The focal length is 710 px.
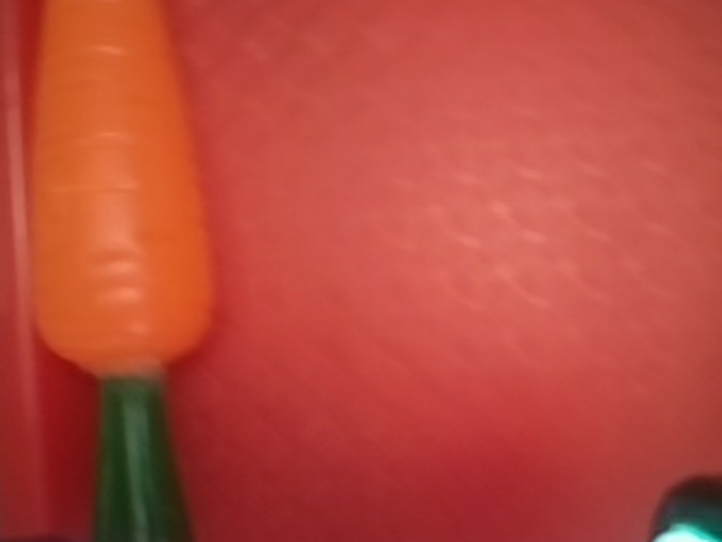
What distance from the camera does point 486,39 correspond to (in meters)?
0.134

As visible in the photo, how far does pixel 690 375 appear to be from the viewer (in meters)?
0.129

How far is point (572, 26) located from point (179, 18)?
2.90 inches

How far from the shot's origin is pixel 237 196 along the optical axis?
134mm

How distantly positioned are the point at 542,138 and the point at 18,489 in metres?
0.112

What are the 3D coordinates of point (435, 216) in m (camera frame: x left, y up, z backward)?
(-0.014, 0.010, -0.133)

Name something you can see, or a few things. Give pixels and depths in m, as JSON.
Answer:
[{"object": "carrot", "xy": [119, 177], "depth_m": 0.116}]

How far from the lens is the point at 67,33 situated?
4.82 inches

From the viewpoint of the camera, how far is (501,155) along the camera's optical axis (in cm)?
13.3

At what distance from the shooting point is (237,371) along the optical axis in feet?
0.432

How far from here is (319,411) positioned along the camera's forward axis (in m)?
0.131

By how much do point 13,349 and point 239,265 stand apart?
0.041 meters

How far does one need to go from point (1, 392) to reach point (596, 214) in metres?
0.111

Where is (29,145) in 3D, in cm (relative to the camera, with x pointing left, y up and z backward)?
(5.7, 2.2, -12.3)

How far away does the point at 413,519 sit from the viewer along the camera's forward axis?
129mm
